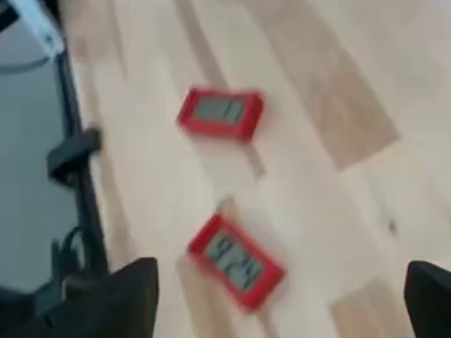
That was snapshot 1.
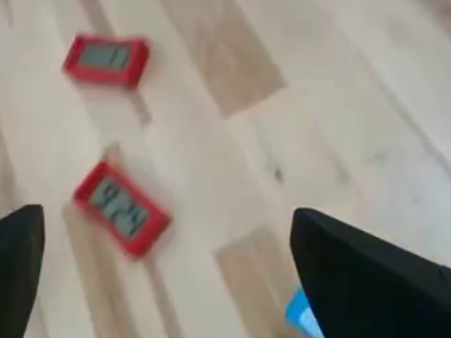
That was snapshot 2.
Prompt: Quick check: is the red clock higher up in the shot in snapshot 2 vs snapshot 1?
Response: yes

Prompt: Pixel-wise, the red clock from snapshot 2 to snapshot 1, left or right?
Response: right

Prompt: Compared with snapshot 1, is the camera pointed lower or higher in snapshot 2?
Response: lower

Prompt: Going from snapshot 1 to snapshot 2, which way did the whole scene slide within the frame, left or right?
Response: left

